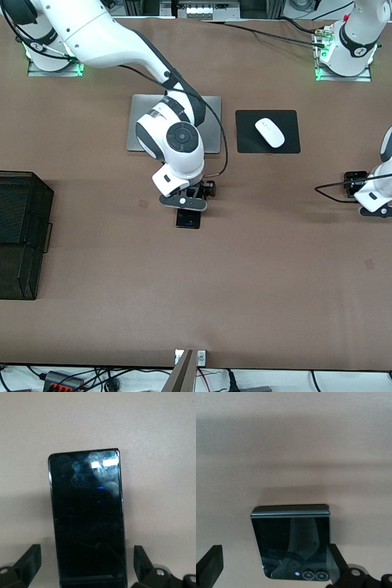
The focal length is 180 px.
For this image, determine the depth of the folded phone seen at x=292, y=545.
16.7 centimetres

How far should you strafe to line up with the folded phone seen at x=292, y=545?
right: 1.6 centimetres

